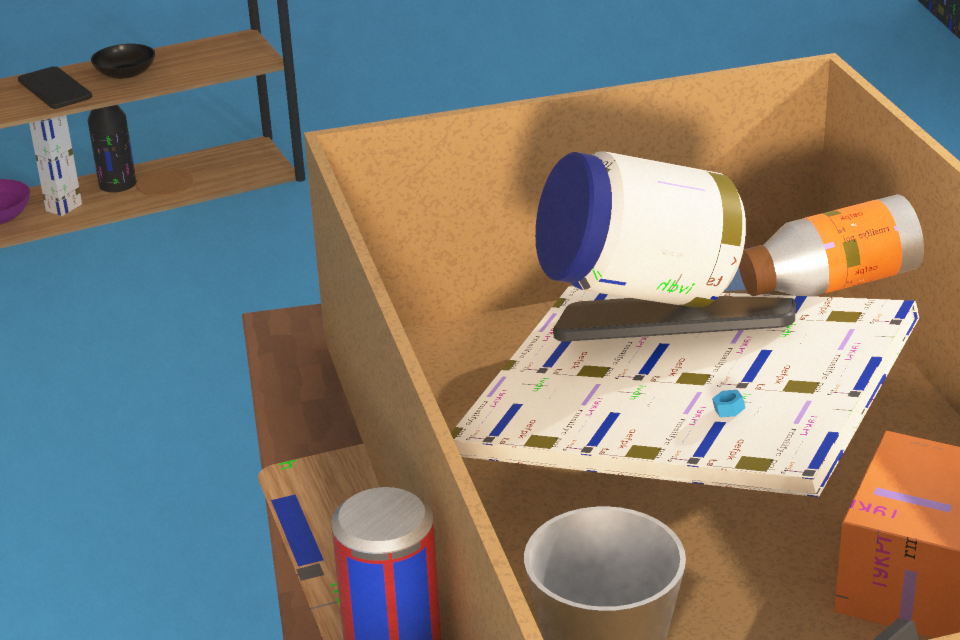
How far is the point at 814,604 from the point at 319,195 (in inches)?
16.85

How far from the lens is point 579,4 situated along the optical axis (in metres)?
3.54

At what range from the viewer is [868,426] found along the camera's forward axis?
117.5 centimetres

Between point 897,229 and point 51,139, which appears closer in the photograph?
point 897,229

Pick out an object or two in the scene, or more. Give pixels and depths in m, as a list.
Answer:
- phone [671, 317]: 1.084 m
- jar [640, 228]: 1.032 m

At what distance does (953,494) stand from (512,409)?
270 millimetres

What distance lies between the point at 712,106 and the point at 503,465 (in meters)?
0.32

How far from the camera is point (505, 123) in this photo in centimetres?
124.0

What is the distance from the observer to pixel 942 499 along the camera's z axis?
3.271 ft

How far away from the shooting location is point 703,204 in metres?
1.05

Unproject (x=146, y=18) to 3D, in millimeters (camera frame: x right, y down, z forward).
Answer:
(-682, -617, 3563)

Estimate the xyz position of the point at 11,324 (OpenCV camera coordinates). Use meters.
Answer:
(-0.689, 0.007, 2.562)

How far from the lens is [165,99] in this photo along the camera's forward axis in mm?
3220

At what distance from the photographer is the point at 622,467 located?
1.02m

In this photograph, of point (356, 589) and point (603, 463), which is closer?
point (356, 589)

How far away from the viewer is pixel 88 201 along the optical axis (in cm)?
287.0

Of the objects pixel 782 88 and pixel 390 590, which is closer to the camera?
pixel 390 590

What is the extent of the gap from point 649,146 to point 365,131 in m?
0.21
